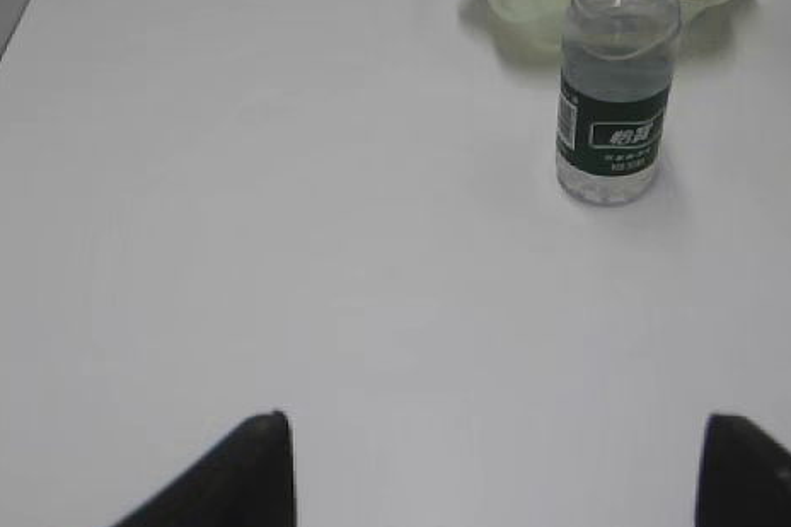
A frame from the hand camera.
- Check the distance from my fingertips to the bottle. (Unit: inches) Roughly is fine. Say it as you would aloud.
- thirteen inches
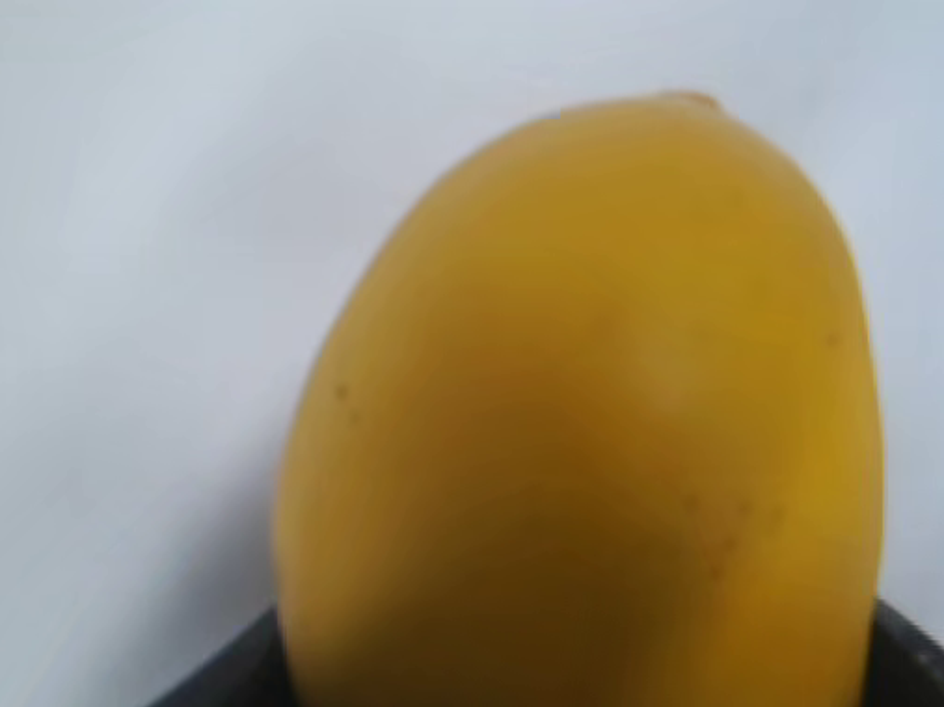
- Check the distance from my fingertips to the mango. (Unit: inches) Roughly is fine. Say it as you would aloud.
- two inches
